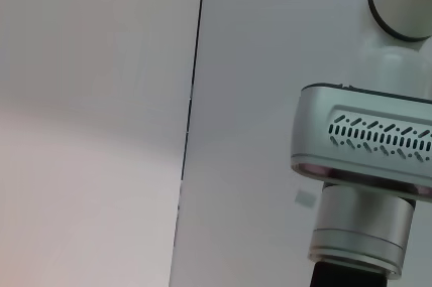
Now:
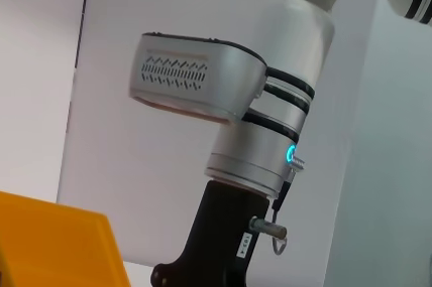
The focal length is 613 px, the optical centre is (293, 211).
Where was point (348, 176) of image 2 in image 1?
out of view
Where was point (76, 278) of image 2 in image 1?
out of view
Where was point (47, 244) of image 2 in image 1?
out of view
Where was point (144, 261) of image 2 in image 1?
out of view
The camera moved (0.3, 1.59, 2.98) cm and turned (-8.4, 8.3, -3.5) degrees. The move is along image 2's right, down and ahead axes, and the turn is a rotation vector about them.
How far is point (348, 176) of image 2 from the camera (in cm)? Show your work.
Same point in image 1: out of view, so can't triangulate
Depth ≈ 272.8 cm
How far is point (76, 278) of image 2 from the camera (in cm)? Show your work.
Same point in image 1: out of view, so can't triangulate
Depth ≈ 54.0 cm
